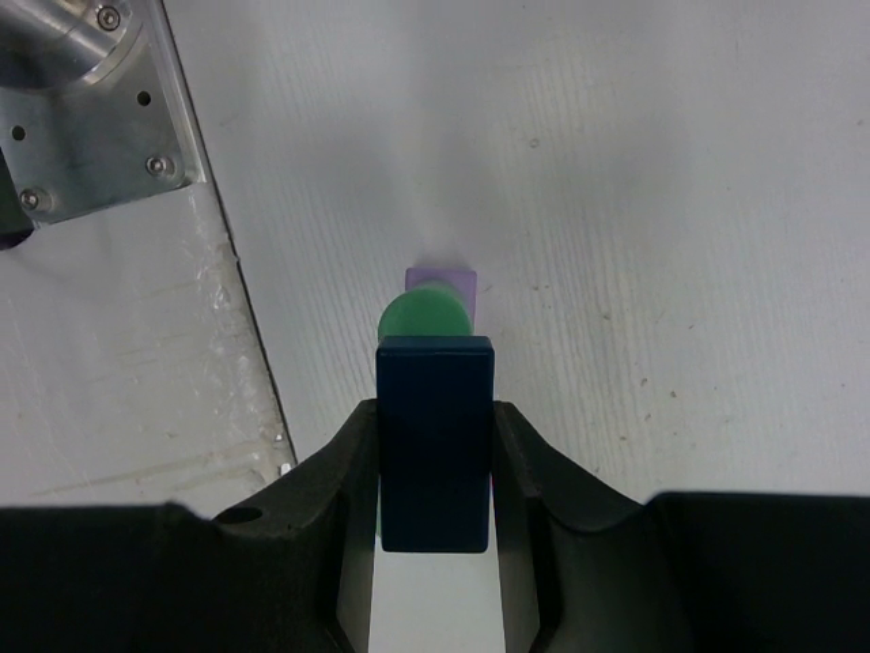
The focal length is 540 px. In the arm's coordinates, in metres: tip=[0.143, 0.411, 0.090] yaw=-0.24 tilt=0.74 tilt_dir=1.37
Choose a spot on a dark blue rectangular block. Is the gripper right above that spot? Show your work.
Dark blue rectangular block: at (435, 442)
Going straight down, the gripper lands at: (440, 399)
Gap right in the picture: about -0.001 m
Gap up in the picture: about -0.008 m
Picture right, in the arm's axes = (cos(yaw), sin(yaw)) = (cos(-0.24), sin(-0.24)) = (0.971, -0.238)
Picture up, in the arm's axes = (-sin(yaw), cos(yaw)) = (0.238, 0.971)
Move = gap right * picture right + gap up * picture up = -0.001 * (0.971, -0.238) + (-0.008) * (0.238, 0.971) = (-0.003, -0.008) m
Goal = tip + move = (0.143, 0.411) + (-0.003, -0.008) = (0.140, 0.403) m
Distance to move = sqrt((-0.003)^2 + (-0.008)^2) = 0.009 m
Lined up (within 0.02 m)? 0.009 < 0.02, so yes
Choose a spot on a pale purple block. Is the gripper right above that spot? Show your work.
Pale purple block: at (464, 283)
Going straight down, the gripper lands at: (440, 399)
Gap right in the picture: about 0.006 m
Gap up in the picture: about 0.028 m
Picture right, in the arm's axes = (cos(yaw), sin(yaw)) = (cos(-0.24), sin(-0.24)) = (0.971, -0.238)
Picture up, in the arm's axes = (-sin(yaw), cos(yaw)) = (0.238, 0.971)
Move = gap right * picture right + gap up * picture up = 0.006 * (0.971, -0.238) + 0.028 * (0.238, 0.971) = (0.012, 0.026) m
Goal = tip + move = (0.143, 0.411) + (0.012, 0.026) = (0.155, 0.437) m
Distance to move = sqrt(0.012^2 + 0.026^2) = 0.029 m
Lined up (within 0.02 m)? 0.029 >= 0.02, so no
